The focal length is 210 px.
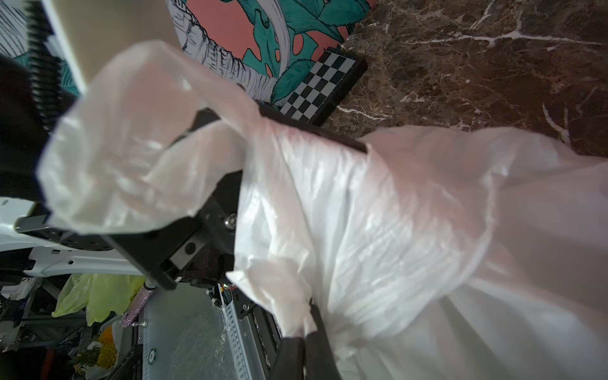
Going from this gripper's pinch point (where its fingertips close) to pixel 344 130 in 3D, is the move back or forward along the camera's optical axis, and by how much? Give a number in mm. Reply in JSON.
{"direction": "forward", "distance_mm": 385}

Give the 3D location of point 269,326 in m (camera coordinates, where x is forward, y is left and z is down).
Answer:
(0.424, 0.063, 0.245)

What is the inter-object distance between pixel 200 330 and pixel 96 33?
2.038 ft

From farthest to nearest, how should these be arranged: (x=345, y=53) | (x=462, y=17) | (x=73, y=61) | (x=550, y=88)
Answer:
1. (x=345, y=53)
2. (x=462, y=17)
3. (x=550, y=88)
4. (x=73, y=61)

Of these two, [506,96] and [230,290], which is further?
[230,290]

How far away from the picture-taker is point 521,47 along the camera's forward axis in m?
0.33

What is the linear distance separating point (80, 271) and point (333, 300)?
16.36 inches

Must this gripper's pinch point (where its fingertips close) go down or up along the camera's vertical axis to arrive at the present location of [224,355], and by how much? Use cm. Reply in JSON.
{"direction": "down", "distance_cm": 27.6}

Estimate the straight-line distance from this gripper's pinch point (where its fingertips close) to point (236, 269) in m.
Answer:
0.04

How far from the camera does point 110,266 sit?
1.079ft

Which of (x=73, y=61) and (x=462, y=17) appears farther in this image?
(x=462, y=17)

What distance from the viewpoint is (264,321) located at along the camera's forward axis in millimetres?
432

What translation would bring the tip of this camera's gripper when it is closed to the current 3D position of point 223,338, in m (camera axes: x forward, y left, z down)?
(0.386, 0.175, 0.250)

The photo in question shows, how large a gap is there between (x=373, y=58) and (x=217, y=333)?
706mm

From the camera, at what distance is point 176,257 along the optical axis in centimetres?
10.3

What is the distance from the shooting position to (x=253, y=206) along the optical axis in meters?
0.08

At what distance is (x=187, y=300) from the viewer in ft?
2.00

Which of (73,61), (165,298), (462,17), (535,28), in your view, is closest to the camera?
(73,61)

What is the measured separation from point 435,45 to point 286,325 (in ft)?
1.77

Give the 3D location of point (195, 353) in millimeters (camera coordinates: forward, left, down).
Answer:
(520, 257, 361)

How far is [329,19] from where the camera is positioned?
0.58m

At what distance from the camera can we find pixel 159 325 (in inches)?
25.73

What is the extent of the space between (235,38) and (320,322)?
597 millimetres

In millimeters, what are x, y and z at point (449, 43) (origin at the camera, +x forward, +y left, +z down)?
(401, -281, -267)

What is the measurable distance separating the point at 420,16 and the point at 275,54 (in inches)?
13.43

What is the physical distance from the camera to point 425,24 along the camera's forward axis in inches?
17.59

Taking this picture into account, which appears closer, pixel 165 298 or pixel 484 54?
pixel 484 54
